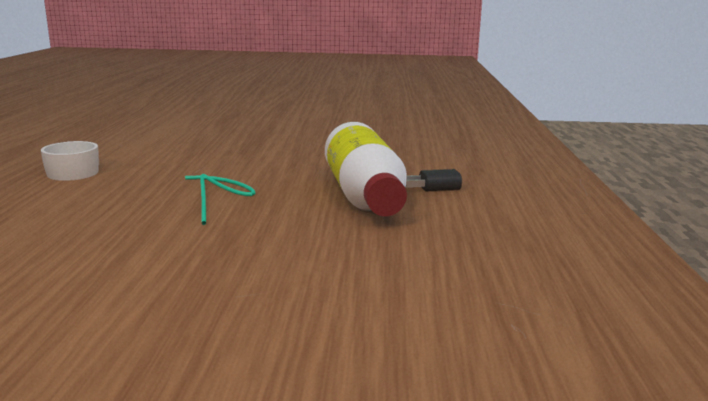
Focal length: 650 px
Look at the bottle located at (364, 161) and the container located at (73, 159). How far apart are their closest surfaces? 21.1 centimeters
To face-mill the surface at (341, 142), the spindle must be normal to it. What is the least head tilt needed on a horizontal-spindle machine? 45 deg
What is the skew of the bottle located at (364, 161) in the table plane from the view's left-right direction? 79 deg
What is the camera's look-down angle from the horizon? 19 deg
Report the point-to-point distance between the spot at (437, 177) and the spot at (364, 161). 9.5 centimeters
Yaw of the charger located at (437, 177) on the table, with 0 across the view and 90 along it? 11 deg
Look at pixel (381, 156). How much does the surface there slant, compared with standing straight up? 63 deg
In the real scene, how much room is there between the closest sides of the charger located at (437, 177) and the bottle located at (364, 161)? 1.4 centimeters
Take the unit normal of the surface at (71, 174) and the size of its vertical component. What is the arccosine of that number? 82 deg
